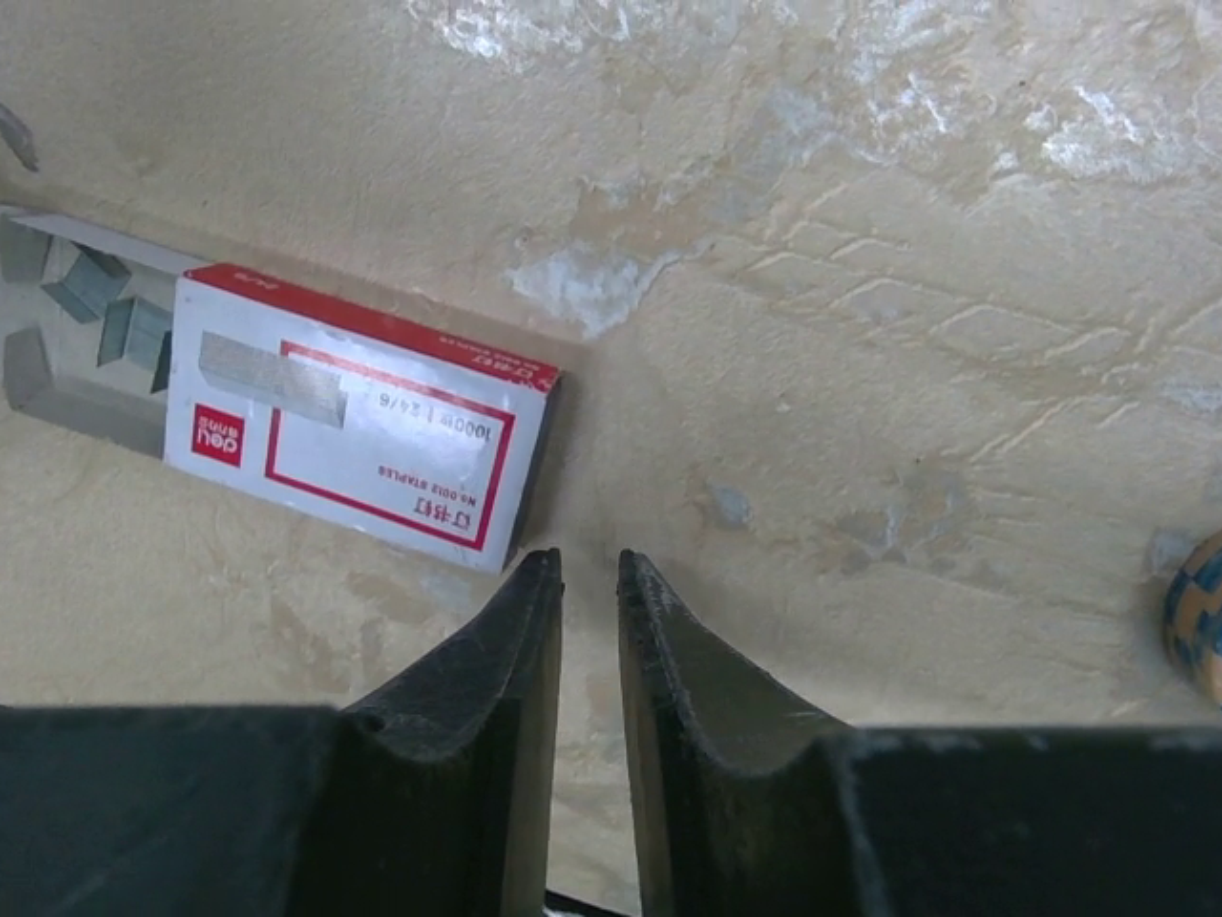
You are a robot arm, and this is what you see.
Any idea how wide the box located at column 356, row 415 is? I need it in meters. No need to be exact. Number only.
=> 0.04
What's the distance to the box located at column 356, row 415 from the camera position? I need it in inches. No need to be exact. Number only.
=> 6
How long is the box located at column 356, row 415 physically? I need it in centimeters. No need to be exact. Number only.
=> 7
